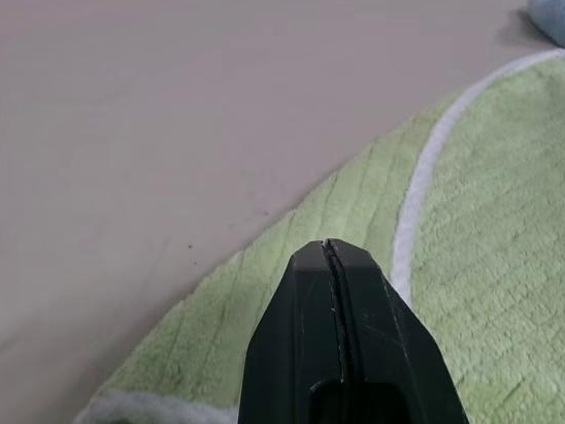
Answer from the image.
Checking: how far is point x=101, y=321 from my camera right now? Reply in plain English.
Its depth is about 6.3 inches.
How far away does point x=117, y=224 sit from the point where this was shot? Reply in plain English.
Somewhere near 7.9 inches.
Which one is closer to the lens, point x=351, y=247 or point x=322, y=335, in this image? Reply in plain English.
Point x=322, y=335, it seems.
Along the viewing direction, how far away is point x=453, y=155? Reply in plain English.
I'd estimate 9.6 inches.
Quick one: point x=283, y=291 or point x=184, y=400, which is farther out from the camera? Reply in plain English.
It would be point x=184, y=400.
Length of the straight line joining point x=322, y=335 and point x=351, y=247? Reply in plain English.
Just about 1.2 inches.
